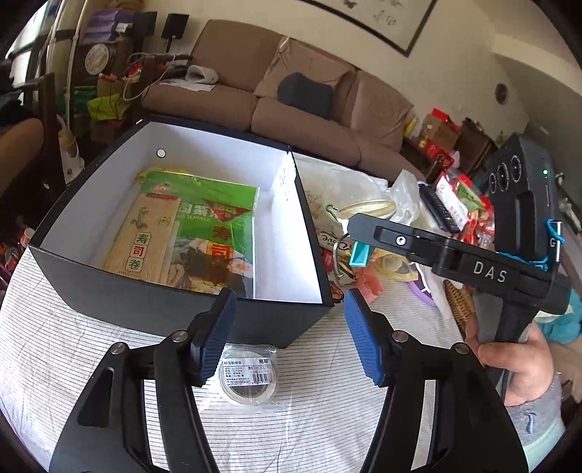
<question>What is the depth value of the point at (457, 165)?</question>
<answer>It's 181.1 cm away.</answer>
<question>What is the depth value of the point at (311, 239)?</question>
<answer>It's 23.6 cm away.</answer>
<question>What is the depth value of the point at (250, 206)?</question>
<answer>It's 38.6 cm away.</answer>
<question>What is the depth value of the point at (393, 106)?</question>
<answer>It's 140.3 cm away.</answer>
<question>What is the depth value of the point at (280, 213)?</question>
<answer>It's 35.8 cm away.</answer>
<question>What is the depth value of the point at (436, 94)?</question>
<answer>It's 155.4 cm away.</answer>
